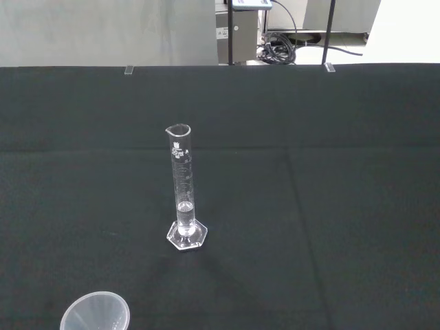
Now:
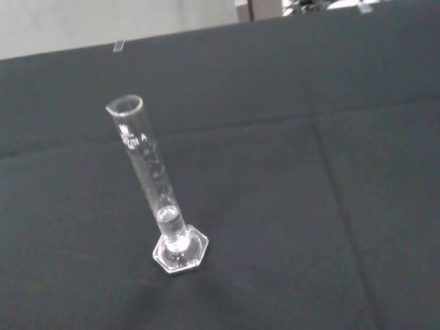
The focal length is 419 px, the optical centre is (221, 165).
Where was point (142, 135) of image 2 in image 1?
[186, 150]
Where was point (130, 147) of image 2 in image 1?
[176, 157]
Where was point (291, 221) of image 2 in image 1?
[266, 222]
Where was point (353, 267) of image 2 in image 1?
[307, 256]
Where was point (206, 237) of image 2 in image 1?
[206, 228]
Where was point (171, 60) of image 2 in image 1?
[174, 89]
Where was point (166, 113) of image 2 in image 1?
hidden
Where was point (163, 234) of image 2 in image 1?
[178, 221]
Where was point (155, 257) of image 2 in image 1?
[168, 238]
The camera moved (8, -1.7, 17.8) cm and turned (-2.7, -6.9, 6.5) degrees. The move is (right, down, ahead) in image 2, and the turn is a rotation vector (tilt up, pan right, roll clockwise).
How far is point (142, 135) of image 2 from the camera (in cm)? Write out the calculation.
Same point in image 1: (186, 150)
Lens distortion: small
With the camera's turn undone = (186, 150) rotated by (2.7, 6.9, -6.5) degrees = (234, 131)
Parallax in x = 234 - 142 = 92 px
Pixels from centre = 234 - 221 = 13 px
Depth = (focal length · move right - pixels from centre · move ahead) / parallax = (419 · 8 - 13 · 17.8) / 92 = (3352 - 231.4) / 92 = 3120.6 / 92 = 33.9 cm
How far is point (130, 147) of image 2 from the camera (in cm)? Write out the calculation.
Same point in image 1: (176, 157)
Lens distortion: small
With the camera's turn undone = (176, 157) rotated by (2.7, 6.9, -6.5) degrees = (225, 140)
Parallax in x = 225 - 130 = 95 px
Pixels from centre = 225 - 221 = 4 px
Depth = (focal length · move right - pixels from centre · move ahead) / parallax = (419 · 8 - 4 · 17.8) / 95 = (3352 - 71.2) / 95 = 3280.8 / 95 = 34.5 cm
